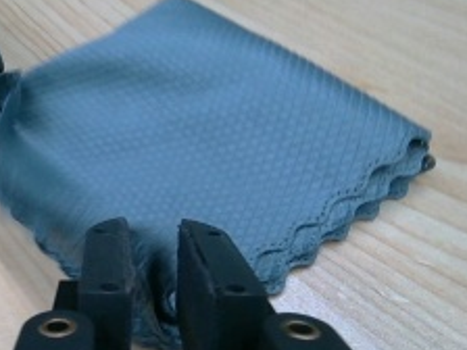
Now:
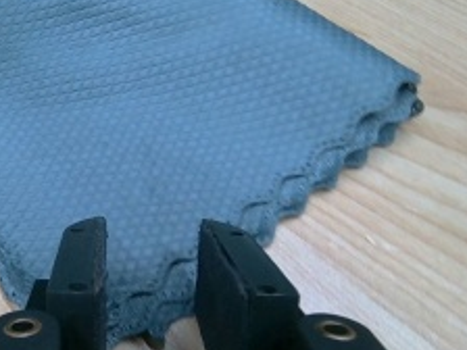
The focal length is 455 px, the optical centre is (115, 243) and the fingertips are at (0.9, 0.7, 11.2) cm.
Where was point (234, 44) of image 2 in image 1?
[254, 101]
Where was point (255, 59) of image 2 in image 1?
[273, 115]
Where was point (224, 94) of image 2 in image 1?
[244, 147]
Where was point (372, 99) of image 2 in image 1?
[384, 153]
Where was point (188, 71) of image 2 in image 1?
[211, 126]
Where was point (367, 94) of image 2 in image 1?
[380, 148]
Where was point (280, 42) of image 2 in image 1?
[296, 100]
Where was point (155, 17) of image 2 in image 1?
[182, 77]
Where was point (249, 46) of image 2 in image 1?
[267, 103]
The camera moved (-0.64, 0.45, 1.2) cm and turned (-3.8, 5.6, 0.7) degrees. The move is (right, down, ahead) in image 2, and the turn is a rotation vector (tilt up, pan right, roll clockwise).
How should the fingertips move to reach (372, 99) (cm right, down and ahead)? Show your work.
Same point in image 1: (384, 153)
Lens distortion: small
With the camera's turn undone = (384, 153) rotated by (3.8, -5.6, -0.7) degrees = (329, 124)
Parallax in x = 329 - 372 = -43 px
Pixels from centre = 329 - 115 = 214 px
Depth = (focal length * move right - pixels from centre * move ahead) / parallax = (455 * (-0.64) - 214 * 1.2) / (-43) = (-291.2 - 256.8) / (-43) = -548 / (-43) = 12.7 cm
Right of the camera = (x - centre x) * depth / focal length = (372 - 115) * 12.7 / 455 = 7.2 cm
Down from the camera = (y - centre y) * depth / focal length = (99 - 243) * 12.7 / 455 = -4.0 cm
From the fingertips = (right, down, depth) - fingertips = (7.2, -4.0, 12.7) - (0.9, 0.7, 11.2) = (6.3, -4.7, 1.5) cm
Between the fingers? no
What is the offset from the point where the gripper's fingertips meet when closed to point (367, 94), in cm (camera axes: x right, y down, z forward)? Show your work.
Same point in image 1: (380, 148)
Lens distortion: small
With the camera's turn undone = (380, 148) rotated by (3.8, -5.6, -0.7) degrees = (326, 119)
Parallax in x = 326 - 367 = -41 px
Pixels from centre = 326 - 115 = 211 px
Depth = (focal length * move right - pixels from centre * move ahead) / parallax = (455 * (-0.64) - 211 * 1.2) / (-41) = (-291.2 - 253.2) / (-41) = -544.4 / (-41) = 13.3 cm
Right of the camera = (x - centre x) * depth / focal length = (367 - 115) * 13.3 / 455 = 7.4 cm
Down from the camera = (y - centre y) * depth / focal length = (94 - 243) * 13.3 / 455 = -4.4 cm
From the fingertips = (right, down, depth) - fingertips = (7.4, -4.4, 13.3) - (0.9, 0.7, 11.2) = (6.5, -5.1, 2.1) cm
Between the fingers? no
